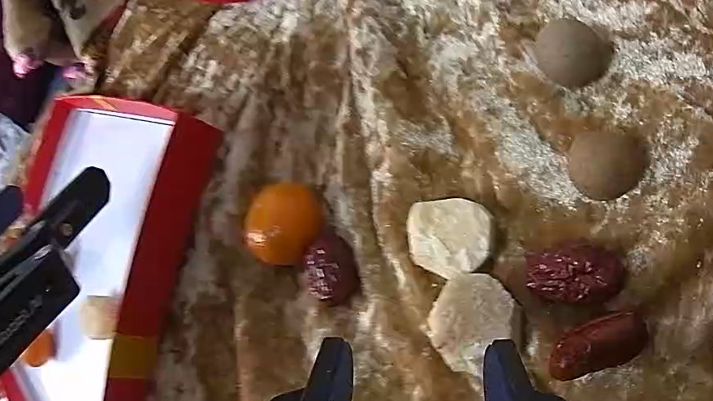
Compared with the red-rimmed white box at column 116, row 239, is the red date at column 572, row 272 further right or left in the photo? Answer: right
Is the red date at a larger or smaller distance from the camera than the red-rimmed white box at column 116, row 239? Say farther or closer. Answer: closer
Does the red date exceed the width that fits between gripper fingers opened to 0.77 cm? Answer: yes
